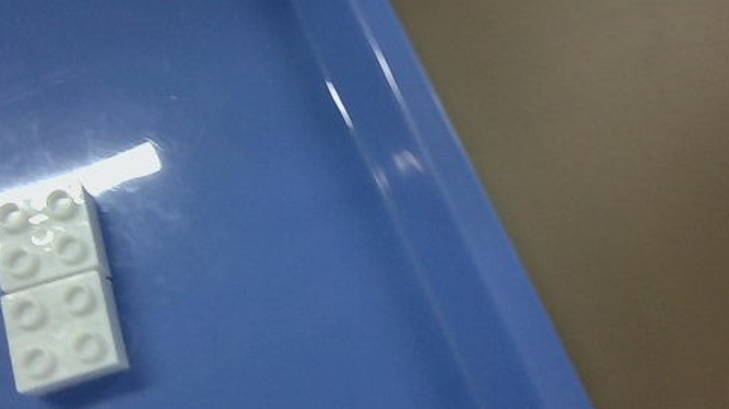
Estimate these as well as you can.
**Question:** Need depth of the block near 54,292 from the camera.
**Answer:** About 8.9 in from the camera.

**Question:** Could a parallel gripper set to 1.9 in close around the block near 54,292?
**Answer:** Yes.

